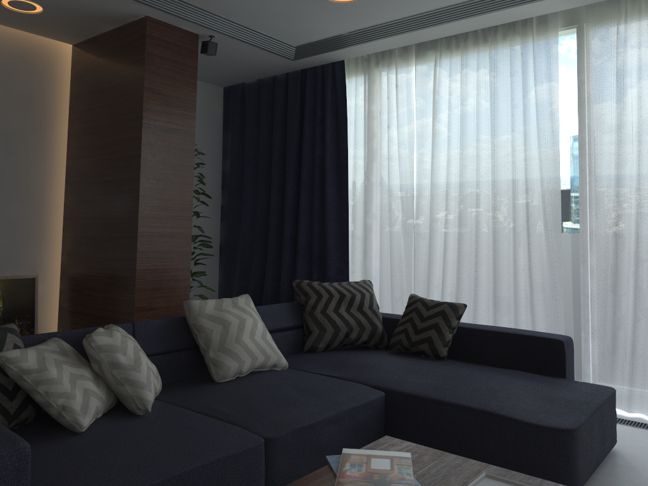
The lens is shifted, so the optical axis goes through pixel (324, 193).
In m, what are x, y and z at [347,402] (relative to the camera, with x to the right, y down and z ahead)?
(0.11, 0.94, 2.51)

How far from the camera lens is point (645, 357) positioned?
3.34 m

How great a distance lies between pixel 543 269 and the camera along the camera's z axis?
12.4ft

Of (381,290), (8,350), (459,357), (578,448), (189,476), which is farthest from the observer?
(381,290)

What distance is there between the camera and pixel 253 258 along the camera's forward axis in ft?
17.6

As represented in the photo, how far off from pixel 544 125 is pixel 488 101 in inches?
18.5

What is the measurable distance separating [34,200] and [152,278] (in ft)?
4.34

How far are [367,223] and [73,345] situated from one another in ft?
8.75

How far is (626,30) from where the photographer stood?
136 inches

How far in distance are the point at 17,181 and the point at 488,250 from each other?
3.60 m

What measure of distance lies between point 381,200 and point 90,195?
2.26 metres

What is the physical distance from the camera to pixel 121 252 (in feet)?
12.8

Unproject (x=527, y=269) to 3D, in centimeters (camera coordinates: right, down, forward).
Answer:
(140, 52, 383)

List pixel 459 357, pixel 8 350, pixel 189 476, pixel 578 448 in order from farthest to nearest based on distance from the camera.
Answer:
pixel 459 357, pixel 578 448, pixel 8 350, pixel 189 476

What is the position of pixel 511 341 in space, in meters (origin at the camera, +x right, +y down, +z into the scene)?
(1.08, 0.85, 3.21)

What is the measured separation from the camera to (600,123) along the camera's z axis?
11.6ft

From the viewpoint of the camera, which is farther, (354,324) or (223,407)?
(354,324)

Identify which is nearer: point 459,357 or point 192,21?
point 459,357

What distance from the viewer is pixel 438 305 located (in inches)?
136

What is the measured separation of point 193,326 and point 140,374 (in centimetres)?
57

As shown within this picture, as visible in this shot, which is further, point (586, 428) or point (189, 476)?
point (586, 428)

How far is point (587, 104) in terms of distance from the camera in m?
3.62

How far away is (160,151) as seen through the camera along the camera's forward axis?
13.0 feet
